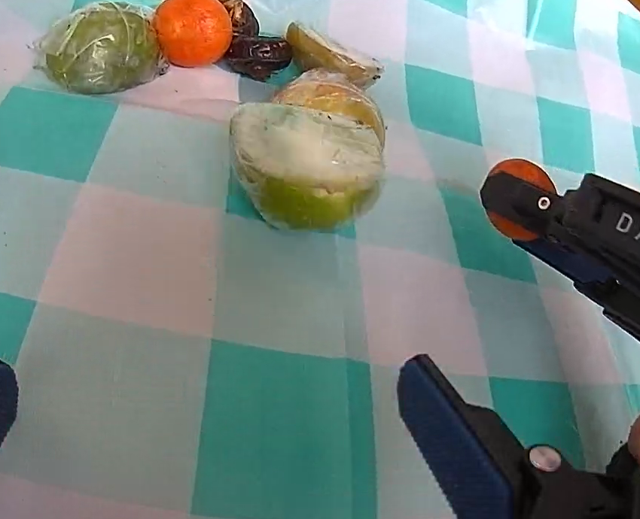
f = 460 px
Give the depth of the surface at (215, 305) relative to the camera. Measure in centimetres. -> 15.2
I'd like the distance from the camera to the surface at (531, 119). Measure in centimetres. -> 31.9
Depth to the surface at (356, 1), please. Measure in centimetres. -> 29.8
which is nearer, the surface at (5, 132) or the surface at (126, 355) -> surface at (126, 355)
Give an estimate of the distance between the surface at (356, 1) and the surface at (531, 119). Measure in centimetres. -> 15.7
